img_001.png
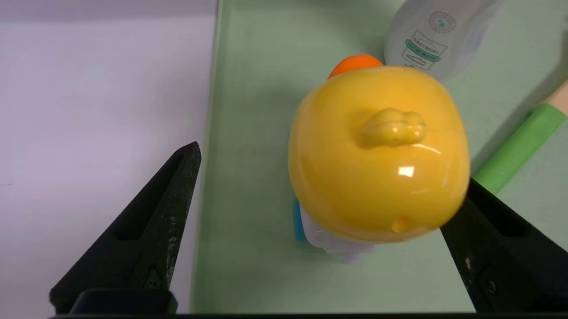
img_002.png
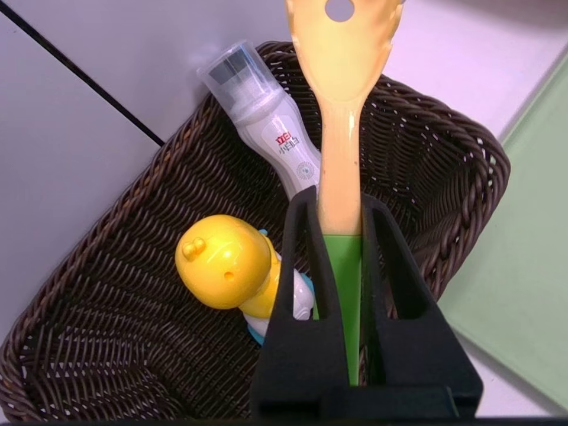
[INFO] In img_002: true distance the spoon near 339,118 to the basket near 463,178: 12.9 centimetres
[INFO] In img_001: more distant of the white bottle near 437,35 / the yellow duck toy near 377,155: The white bottle
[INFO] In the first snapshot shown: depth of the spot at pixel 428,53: 14.5 centimetres
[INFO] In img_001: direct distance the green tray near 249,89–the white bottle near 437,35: 11.3 centimetres
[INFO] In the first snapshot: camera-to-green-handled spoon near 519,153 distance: 15.9 centimetres
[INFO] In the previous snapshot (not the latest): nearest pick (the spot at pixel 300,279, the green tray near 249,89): The spot at pixel 300,279
